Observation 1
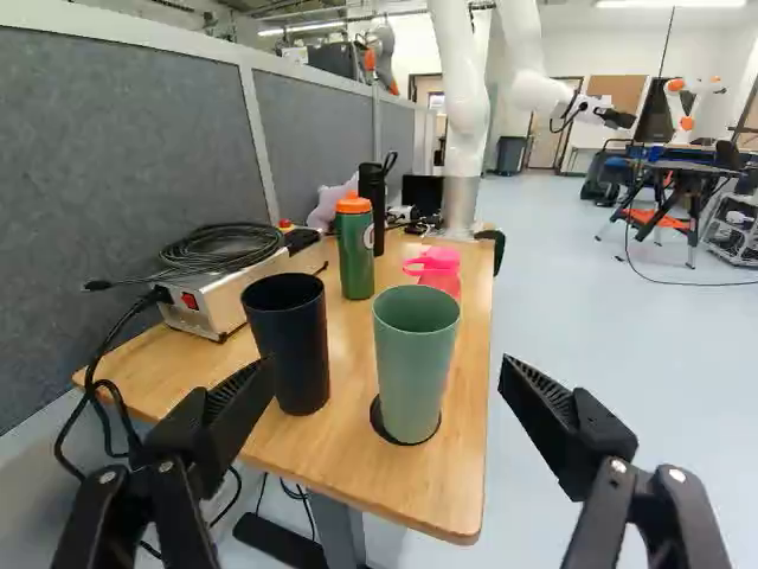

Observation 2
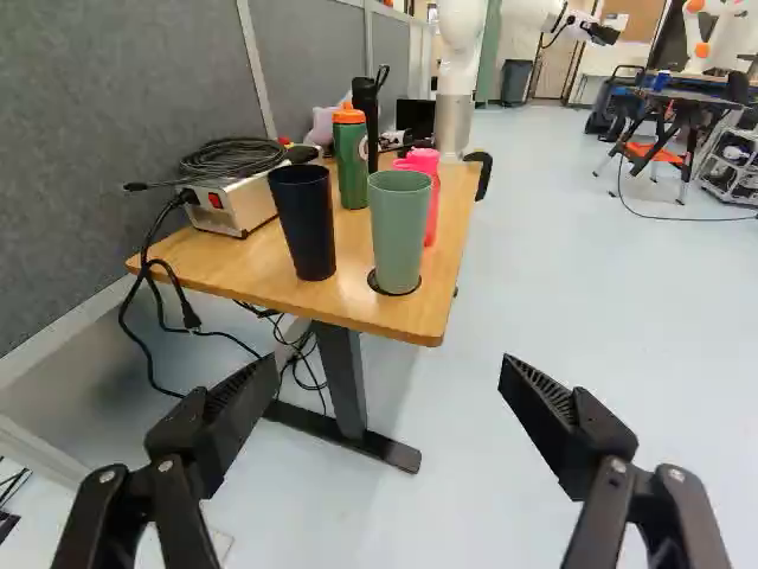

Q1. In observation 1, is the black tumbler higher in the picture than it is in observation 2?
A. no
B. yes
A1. A. no

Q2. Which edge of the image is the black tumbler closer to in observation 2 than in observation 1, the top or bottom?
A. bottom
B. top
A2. B. top

